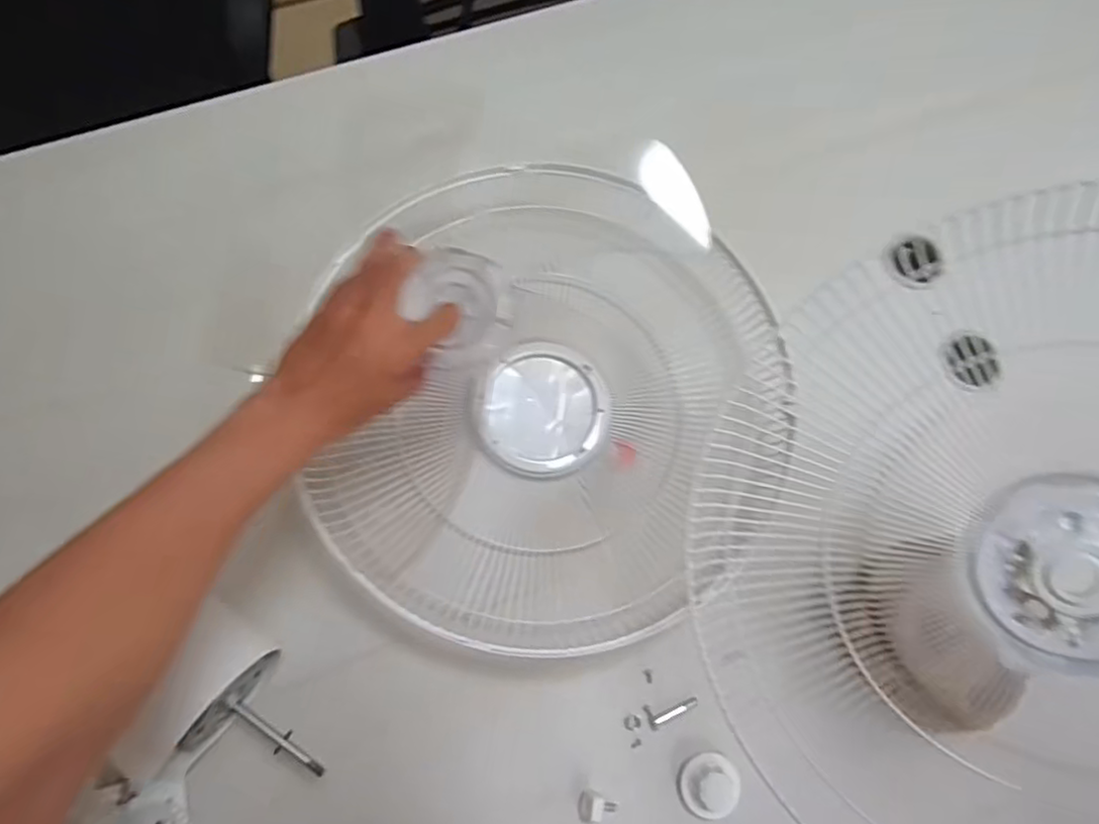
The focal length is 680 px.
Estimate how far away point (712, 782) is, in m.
0.576
